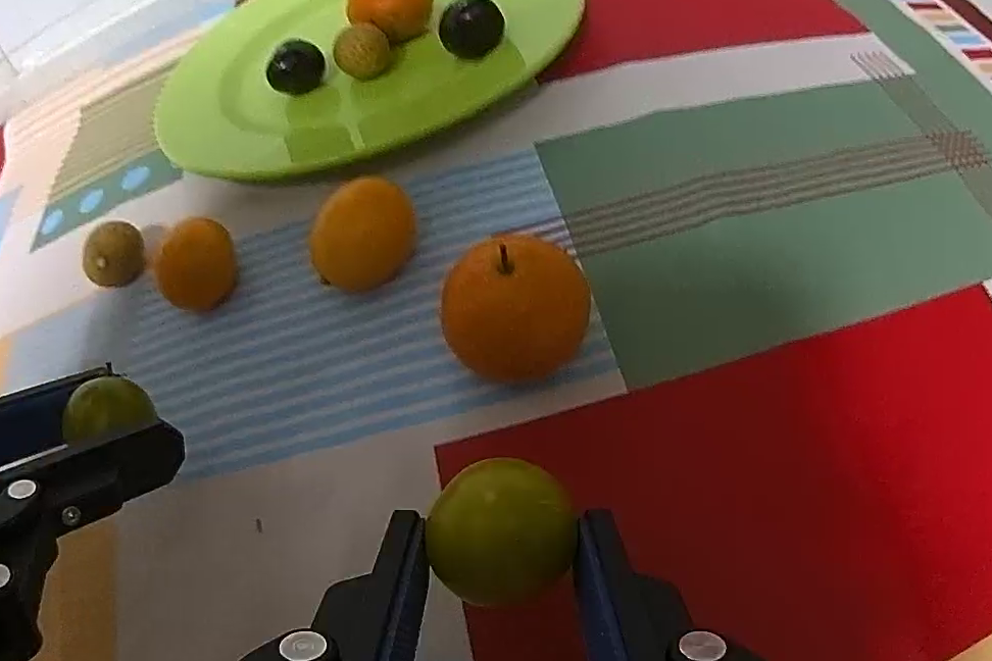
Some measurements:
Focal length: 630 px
The green plate seen at column 221, row 119 sits toward which compass direction, east or west, if this photo was taken with the camera level and looking south? East
In a mirror-image copy of this photo, is the yellow-green fruit seen at column 113, row 253 to the left or right of the orange fruit seen at column 516, row 299? Right
With x increasing rightward in the image, would sorting the list [the yellow-green fruit seen at column 113, row 253, the orange fruit seen at column 516, row 299] by ascending x leave it unchanged? Yes
